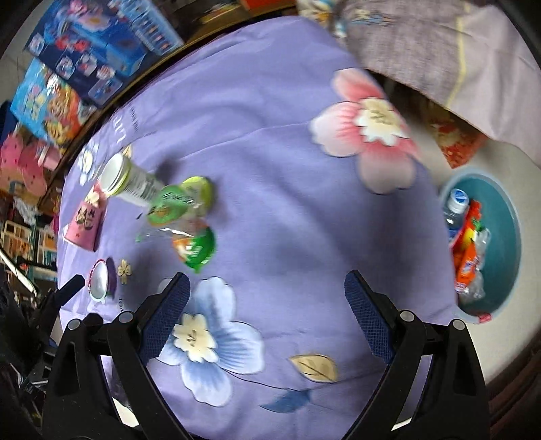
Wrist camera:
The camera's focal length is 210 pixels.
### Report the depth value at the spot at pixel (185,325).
approx. 8 in

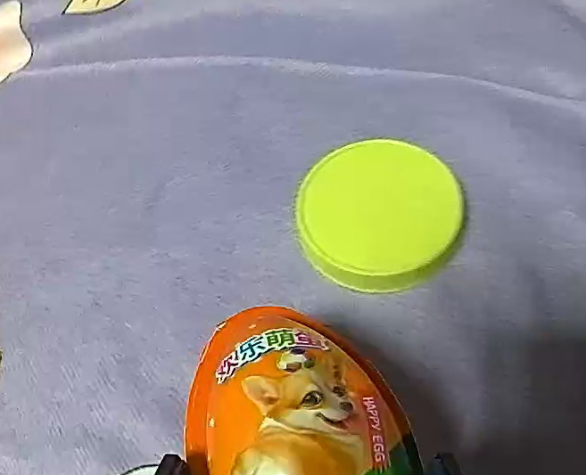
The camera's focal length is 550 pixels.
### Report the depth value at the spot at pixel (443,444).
approx. 6 in

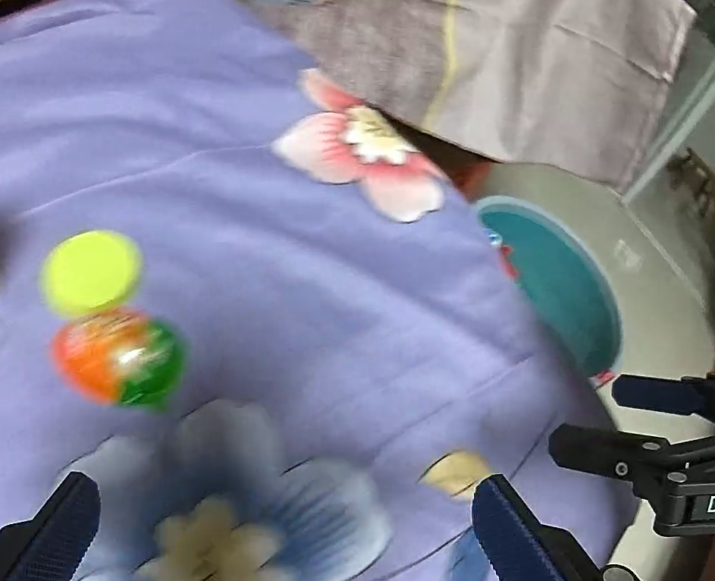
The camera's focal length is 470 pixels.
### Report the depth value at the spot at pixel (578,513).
approx. 10 in

